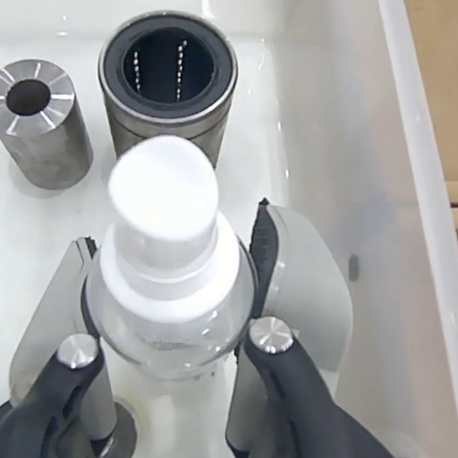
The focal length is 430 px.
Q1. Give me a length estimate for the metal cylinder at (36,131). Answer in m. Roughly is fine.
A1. About 0.06 m, I think.

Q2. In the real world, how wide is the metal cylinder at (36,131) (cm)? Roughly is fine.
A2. Around 4 cm across.

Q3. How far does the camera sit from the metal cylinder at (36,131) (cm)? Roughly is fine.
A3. The depth is 17 cm.

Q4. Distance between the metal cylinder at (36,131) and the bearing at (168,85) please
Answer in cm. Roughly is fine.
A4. Somewhere around 6 cm.

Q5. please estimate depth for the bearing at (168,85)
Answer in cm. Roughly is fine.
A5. About 19 cm.

